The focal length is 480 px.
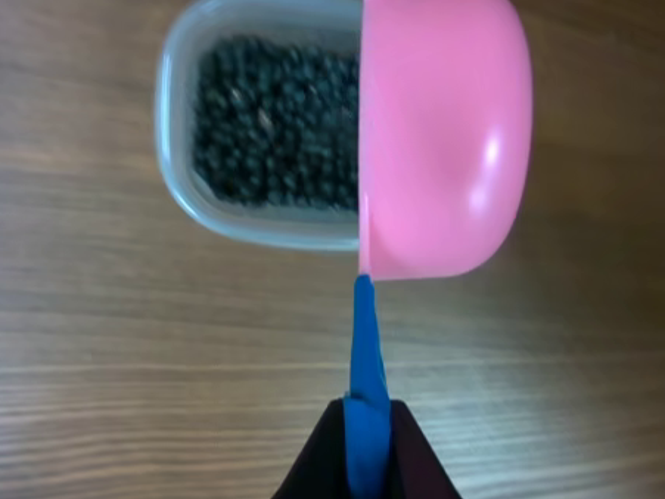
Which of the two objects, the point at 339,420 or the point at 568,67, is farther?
the point at 568,67

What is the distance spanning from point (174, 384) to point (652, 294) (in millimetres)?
398

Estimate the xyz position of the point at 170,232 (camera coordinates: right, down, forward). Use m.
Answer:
(-0.099, -0.010, 0.302)

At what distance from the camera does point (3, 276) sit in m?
0.287

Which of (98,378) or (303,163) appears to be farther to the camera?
(98,378)

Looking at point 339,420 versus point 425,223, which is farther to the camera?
point 425,223

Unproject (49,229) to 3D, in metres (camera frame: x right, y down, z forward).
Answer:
(-0.162, -0.012, 0.287)

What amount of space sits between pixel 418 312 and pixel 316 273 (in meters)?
0.084

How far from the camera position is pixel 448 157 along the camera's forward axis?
4.19 inches

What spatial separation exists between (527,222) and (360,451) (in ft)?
1.069

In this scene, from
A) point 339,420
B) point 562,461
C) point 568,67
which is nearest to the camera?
point 339,420

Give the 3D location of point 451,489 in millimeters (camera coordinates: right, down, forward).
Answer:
(15, 31, 60)

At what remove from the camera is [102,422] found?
1.045 feet

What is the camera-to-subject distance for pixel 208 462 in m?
0.341

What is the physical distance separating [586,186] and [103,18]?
34.8cm

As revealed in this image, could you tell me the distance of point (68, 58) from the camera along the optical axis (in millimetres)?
271

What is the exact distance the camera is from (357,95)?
0.280 m

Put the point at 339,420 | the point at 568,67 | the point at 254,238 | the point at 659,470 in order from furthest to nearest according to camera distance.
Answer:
1. the point at 659,470
2. the point at 568,67
3. the point at 254,238
4. the point at 339,420

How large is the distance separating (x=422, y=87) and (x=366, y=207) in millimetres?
29

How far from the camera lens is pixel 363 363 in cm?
8.0

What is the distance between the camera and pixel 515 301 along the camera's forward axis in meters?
0.370

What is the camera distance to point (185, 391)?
0.326 metres

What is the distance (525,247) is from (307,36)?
22.6 centimetres
